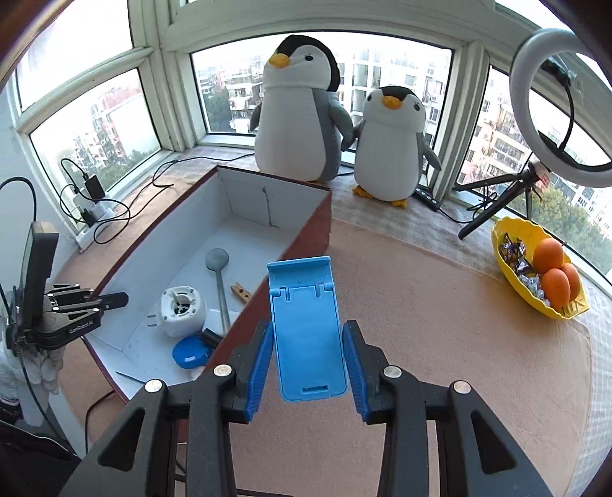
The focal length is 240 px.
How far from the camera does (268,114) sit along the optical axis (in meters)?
0.359

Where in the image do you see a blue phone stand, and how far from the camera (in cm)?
(306, 324), 12.1 cm

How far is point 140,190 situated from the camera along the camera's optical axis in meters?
0.488

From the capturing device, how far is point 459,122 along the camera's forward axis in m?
0.281

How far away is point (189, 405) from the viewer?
0.208ft

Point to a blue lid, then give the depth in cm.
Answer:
[188,353], 22.7 cm

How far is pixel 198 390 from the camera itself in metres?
0.066

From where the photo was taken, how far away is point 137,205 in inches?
17.60

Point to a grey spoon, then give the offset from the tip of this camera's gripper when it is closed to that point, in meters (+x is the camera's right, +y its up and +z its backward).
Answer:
(217, 261), offset (-0.130, 0.042, -0.196)

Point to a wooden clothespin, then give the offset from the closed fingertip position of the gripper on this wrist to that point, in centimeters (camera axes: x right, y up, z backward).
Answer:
[241,293], offset (-8.4, 0.2, -16.2)

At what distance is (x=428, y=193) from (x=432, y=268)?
0.648ft

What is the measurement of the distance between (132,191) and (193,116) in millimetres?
281

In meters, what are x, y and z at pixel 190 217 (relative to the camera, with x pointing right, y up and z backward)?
(-0.170, 0.071, -0.310)

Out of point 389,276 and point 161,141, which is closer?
point 389,276

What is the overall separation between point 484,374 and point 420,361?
0.103m

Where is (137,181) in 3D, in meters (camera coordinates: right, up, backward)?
(-0.482, 0.240, -0.512)

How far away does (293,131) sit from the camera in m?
0.361

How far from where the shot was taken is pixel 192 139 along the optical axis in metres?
0.591

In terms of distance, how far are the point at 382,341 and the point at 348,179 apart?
0.336 m

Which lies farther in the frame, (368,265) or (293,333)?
(368,265)

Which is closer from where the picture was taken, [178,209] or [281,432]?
[281,432]

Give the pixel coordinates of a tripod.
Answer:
(526,177)
